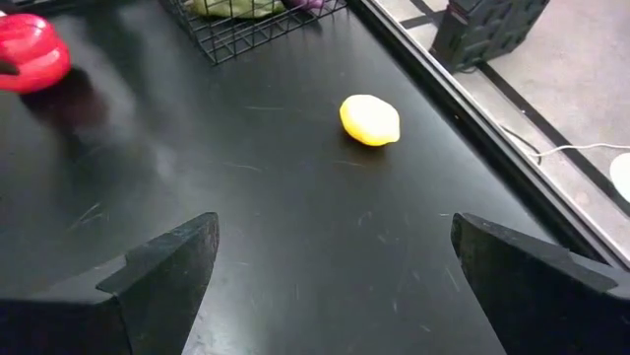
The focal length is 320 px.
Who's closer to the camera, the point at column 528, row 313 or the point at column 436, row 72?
point at column 528, row 313
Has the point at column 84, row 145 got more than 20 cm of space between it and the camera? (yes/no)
Yes.
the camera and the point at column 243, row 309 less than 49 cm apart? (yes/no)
Yes.
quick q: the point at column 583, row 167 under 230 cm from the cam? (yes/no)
Yes.
